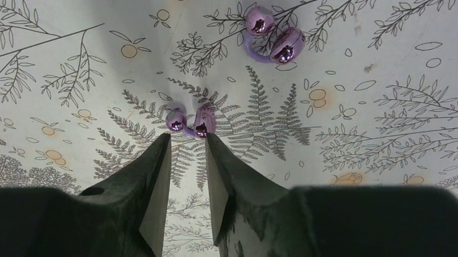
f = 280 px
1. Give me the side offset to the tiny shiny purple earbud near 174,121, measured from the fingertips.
Left by 0.8 centimeters
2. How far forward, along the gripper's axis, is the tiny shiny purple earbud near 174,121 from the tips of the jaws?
1.8 centimeters
